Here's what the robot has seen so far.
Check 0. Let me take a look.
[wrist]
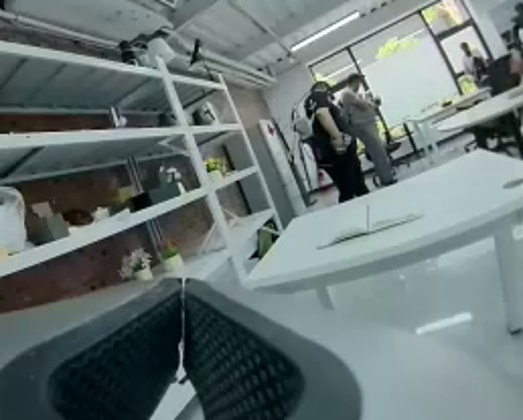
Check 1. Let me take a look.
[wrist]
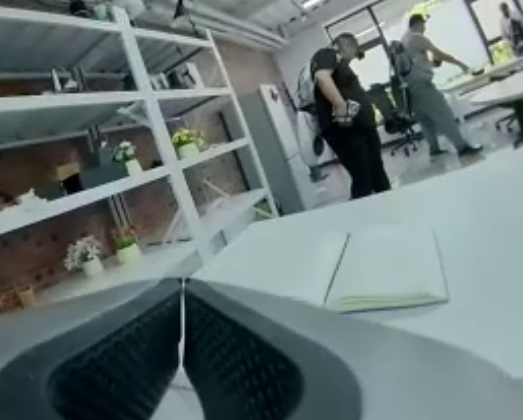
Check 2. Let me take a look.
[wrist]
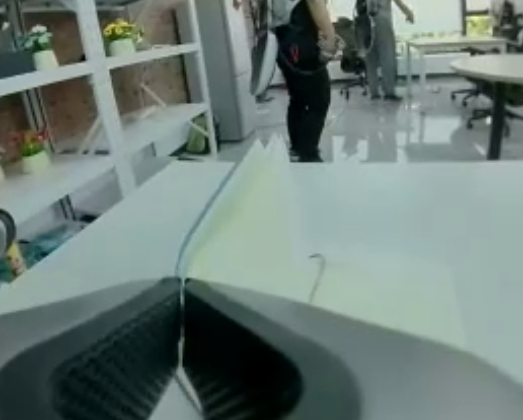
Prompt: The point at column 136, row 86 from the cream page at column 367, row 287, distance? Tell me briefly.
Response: Just about 2.39 meters.

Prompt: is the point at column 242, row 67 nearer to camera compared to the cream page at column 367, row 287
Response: No.

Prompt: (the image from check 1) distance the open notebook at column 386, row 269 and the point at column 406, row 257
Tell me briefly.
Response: roughly 0.04 meters

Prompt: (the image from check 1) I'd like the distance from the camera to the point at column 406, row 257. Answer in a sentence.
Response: The point at column 406, row 257 sits about 0.47 meters away.

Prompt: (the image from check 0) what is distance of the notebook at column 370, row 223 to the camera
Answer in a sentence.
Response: The camera is 0.90 meters from the notebook at column 370, row 223.

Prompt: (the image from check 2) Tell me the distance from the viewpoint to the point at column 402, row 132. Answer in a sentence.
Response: It's 2.94 meters away.

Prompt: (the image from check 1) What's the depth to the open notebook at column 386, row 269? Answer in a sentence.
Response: It's 0.45 meters away.

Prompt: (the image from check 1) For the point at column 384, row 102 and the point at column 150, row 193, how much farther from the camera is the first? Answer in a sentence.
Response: I'd say 2.47 meters.

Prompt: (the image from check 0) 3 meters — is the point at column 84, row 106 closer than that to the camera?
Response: Yes.

